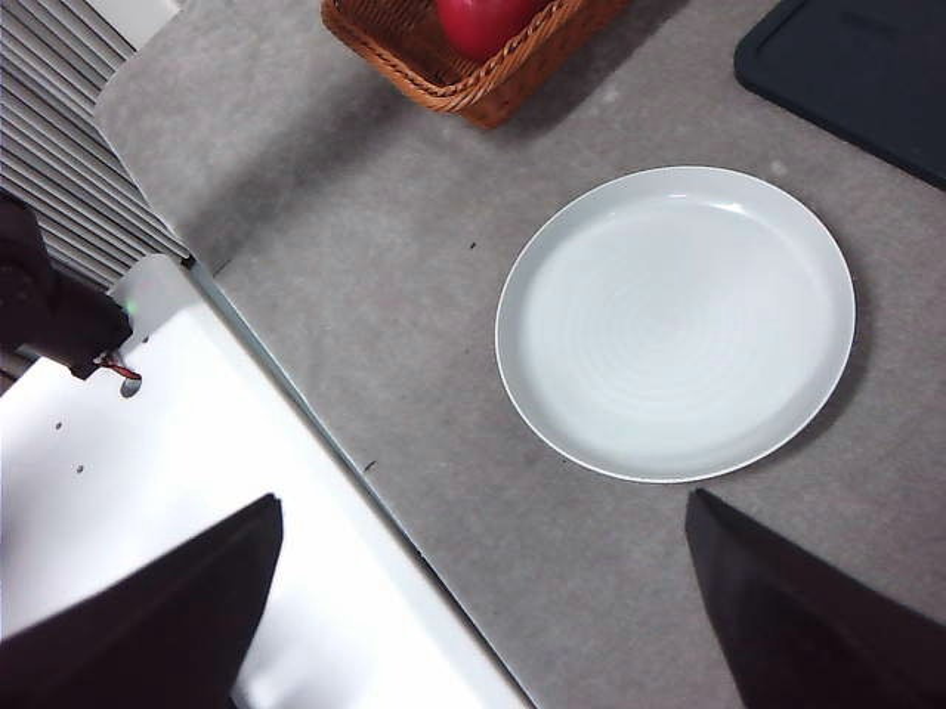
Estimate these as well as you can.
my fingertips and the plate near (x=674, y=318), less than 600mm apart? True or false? true
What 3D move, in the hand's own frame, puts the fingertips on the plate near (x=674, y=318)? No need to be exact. In gripper coordinates, the offset from the fingertips to the plate near (x=674, y=318) is 104mm right, 43mm down and 246mm forward.
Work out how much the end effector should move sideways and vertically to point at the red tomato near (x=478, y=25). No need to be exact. Move 4mm left and 114mm up to align with the red tomato near (x=478, y=25).
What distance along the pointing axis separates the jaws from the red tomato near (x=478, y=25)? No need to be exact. About 387mm along the axis.
